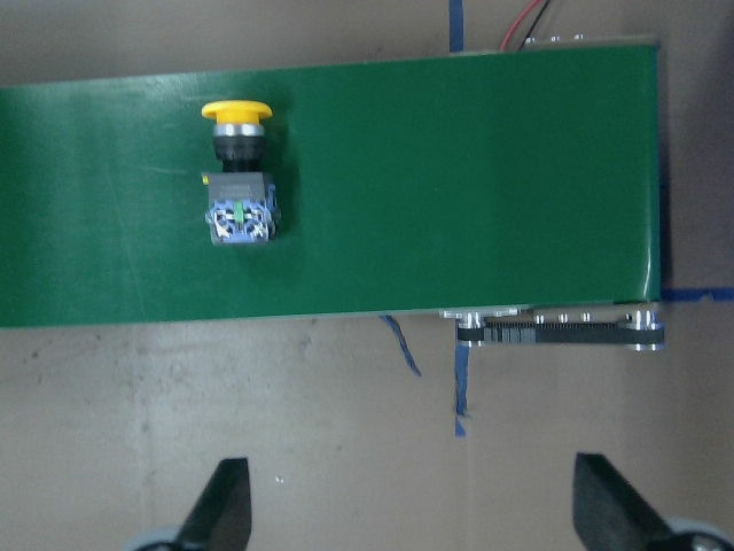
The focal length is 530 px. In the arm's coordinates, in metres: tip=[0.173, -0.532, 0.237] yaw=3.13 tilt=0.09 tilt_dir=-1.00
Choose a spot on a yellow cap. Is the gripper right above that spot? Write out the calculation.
Yellow cap: pixel (233, 111)
Going straight down, the gripper lands at: (402, 346)
Error right in the image ≈ -0.096 m
Error up in the image ≈ 0.151 m
Image right, in the arm's axes = (cos(yaw), sin(yaw)) = (cos(3.13), sin(3.13)) = (-1.000, 0.012)
Image up, in the arm's axes = (-sin(yaw), cos(yaw)) = (-0.012, -1.000)
Move = error right × image right + error up × image up = -0.096 × (-1.000, 0.012) + 0.151 × (-0.012, -1.000) = (0.094, -0.152) m
Goal = tip + move = (0.173, -0.532) + (0.094, -0.152) = (0.267, -0.684) m
Length of the move = √(0.094² + (-0.152)²) = 0.179 m
Lined up (within 0.02 m)? 0.179 ≥ 0.02, so no
